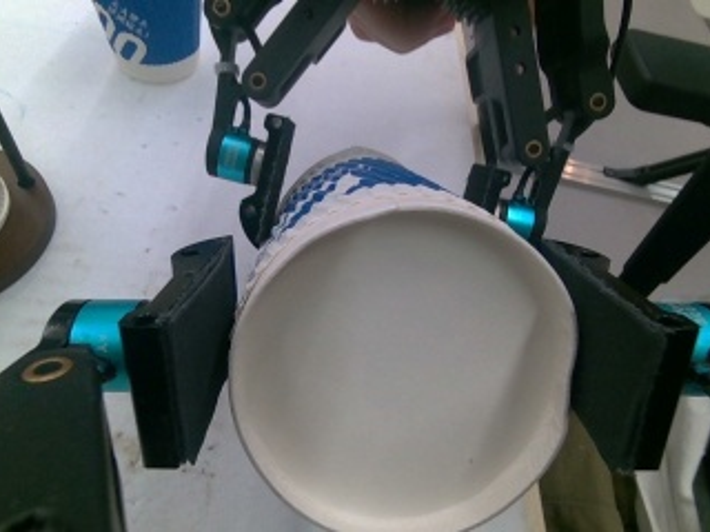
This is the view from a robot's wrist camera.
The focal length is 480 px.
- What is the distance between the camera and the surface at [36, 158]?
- 0.282 metres.
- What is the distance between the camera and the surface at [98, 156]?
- 0.291 metres.
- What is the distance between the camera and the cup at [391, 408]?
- 0.088 metres.
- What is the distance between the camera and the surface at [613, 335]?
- 0.079 metres.
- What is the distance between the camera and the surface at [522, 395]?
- 0.089 metres.
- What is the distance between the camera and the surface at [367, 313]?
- 0.084 metres.
